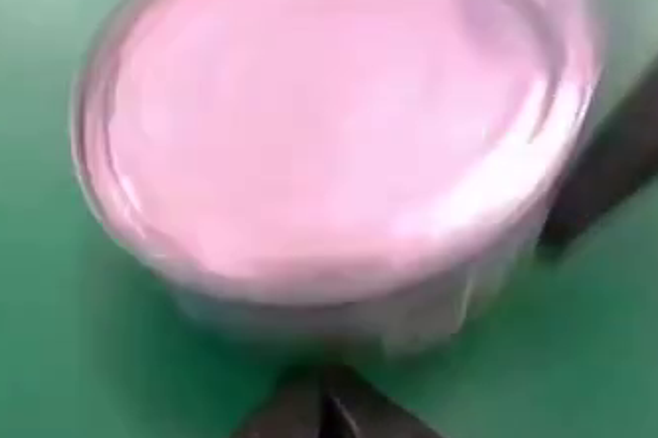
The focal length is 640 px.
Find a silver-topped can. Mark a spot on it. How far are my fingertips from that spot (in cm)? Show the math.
Where the fingertips would meet: at (325, 396), depth ≈ 11.0 cm
Silver-topped can: at (336, 83), depth ≈ 9.7 cm
Ahead = object depth - fingertip depth = 9.7 - 11.0 = -1.3 cm
Right of the fingertips ≈ 0.1 cm
Down from the fingertips ≈ -5.0 cm
Straight-line distance = √(ahead² + right² + down²) = √((-1.3)² + 0.1² + (-5.0)²) = 5.2 cm
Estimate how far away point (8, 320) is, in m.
0.123
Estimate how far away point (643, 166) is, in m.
0.095
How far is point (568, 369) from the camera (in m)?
0.125
